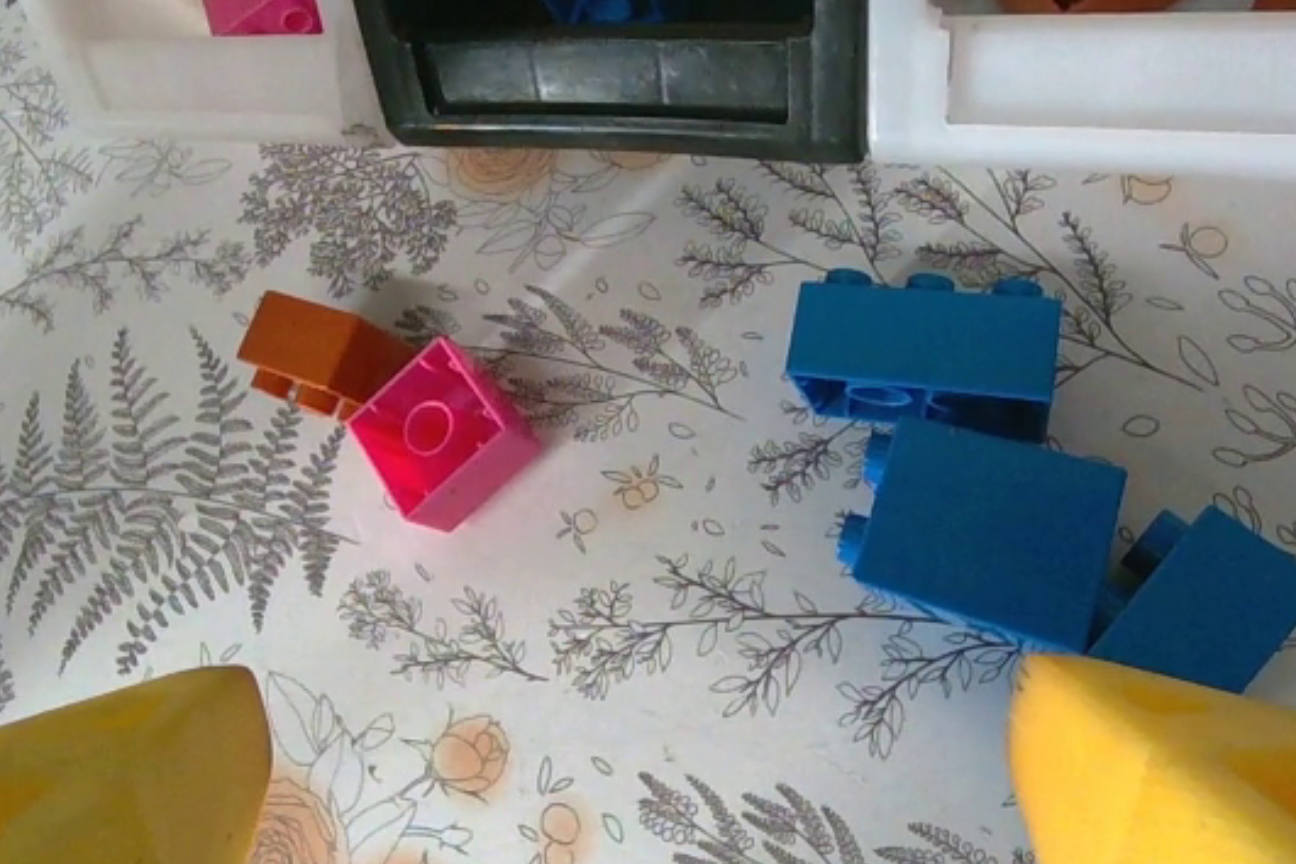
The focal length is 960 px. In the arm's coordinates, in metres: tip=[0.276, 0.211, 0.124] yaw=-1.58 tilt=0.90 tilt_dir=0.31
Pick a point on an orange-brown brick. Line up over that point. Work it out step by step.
Orange-brown brick: pixel (316, 352)
Where the gripper would land: (839, 729)
Gap right in the image ≈ -0.109 m
Gap up in the image ≈ 0.085 m
Image right, in the arm's axes = (cos(yaw), sin(yaw)) = (cos(-1.58), sin(-1.58)) = (-0.009, -1.000)
Image up, in the arm's axes = (-sin(yaw), cos(yaw)) = (1.000, -0.009)
Move = gap right × image right + gap up × image up = -0.109 × (-0.009, -1.000) + 0.085 × (1.000, -0.009) = (0.086, 0.108) m
New position = tip + move = (0.276, 0.211) + (0.086, 0.108) = (0.362, 0.319) m
Length of the move = √(0.086² + 0.108²) = 0.138 m
Lined up already (within 0.02 m)? 0.138 ≥ 0.02, so no
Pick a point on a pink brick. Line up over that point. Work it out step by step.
Pink brick: pixel (438, 430)
Where the gripper would land: (839, 729)
Gap right in the image ≈ -0.081 m
Gap up in the image ≈ 0.065 m
Image right, in the arm's axes = (cos(yaw), sin(yaw)) = (cos(-1.58), sin(-1.58)) = (-0.009, -1.000)
Image up, in the arm's axes = (-sin(yaw), cos(yaw)) = (1.000, -0.009)
Move = gap right × image right + gap up × image up = -0.081 × (-0.009, -1.000) + 0.065 × (1.000, -0.009) = (0.066, 0.080) m
New position = tip + move = (0.276, 0.211) + (0.066, 0.080) = (0.342, 0.291) m
Length of the move = √(0.066² + 0.080²) = 0.104 m
Lined up already (within 0.02 m)? 0.104 ≥ 0.02, so no
